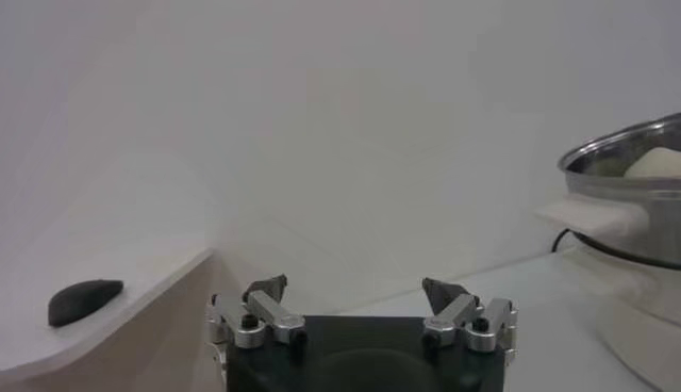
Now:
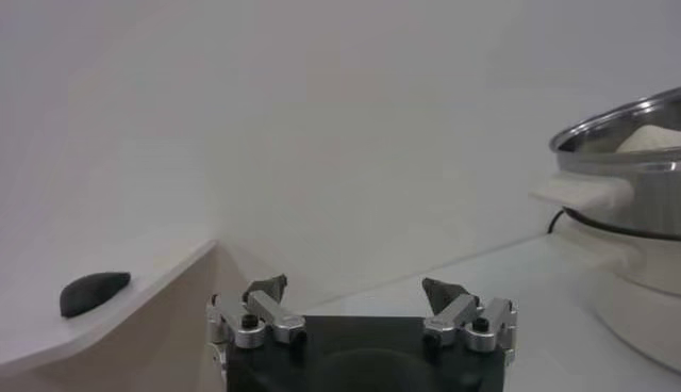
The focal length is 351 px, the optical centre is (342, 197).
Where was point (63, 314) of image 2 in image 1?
[50, 324]
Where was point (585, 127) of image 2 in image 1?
[595, 146]
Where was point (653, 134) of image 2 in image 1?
[667, 158]
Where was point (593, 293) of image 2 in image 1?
[599, 318]
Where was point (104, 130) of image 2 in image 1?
[103, 134]
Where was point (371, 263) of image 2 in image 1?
[371, 277]
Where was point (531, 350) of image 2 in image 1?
[535, 377]
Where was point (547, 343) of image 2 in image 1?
[552, 370]
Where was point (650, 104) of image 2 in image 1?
[662, 126]
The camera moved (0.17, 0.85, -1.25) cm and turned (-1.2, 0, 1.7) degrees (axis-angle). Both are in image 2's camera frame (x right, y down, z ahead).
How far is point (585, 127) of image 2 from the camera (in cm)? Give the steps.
Match in image 1: (595, 146)
Lens distortion: small
With the camera's turn undone = (595, 146) rotated by (1.2, 0, -1.7) degrees = (594, 131)
Disparity in x = 594 − 585 = 9 px, too small to triangulate
Depth ≈ 43.1 cm
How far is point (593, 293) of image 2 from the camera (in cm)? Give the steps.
Match in image 1: (599, 318)
Lens distortion: small
With the camera's turn undone = (599, 318) rotated by (1.2, 0, -1.7) degrees = (601, 302)
Disparity in y = 302 − 293 = 9 px, too small to triangulate
Depth ≈ 46.2 cm
